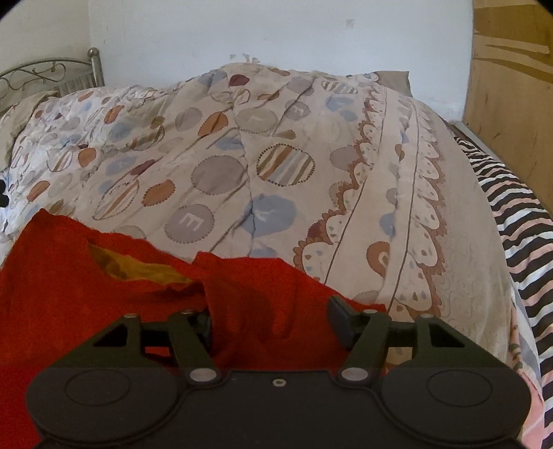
Operator: Which one is more in the foreground, the surface at (161, 76) or the surface at (390, 247)?
1. the surface at (390, 247)
2. the surface at (161, 76)
Robot: 1. the surface at (390, 247)
Operator: What's the distance to the surface at (407, 82) from the camera position?
1. 132.3 inches
2. 82.3 inches
3. 31.8 inches
4. 51.2 inches
Robot: 3. 31.8 inches
Operator: For the surface at (480, 104) and the surface at (365, 173), which is farther from the camera?
1. the surface at (365, 173)
2. the surface at (480, 104)
Robot: 2. the surface at (480, 104)
Operator: what depth is the surface at (178, 206) at
1. 11.2 inches
2. 23.9 inches
Robot: 1. 11.2 inches
Operator: From the camera, how far is the surface at (444, 420)?
1. 0.2 inches
2. 0.4 inches
3. 0.8 inches
4. 1.3 inches
Robot: 4. 1.3 inches
Operator: Measure how far the surface at (365, 173) and the surface at (161, 76) are from each other.
1. 33.8 inches
2. 61.0 inches
3. 18.7 inches
4. 10.4 inches
Robot: 2. 61.0 inches
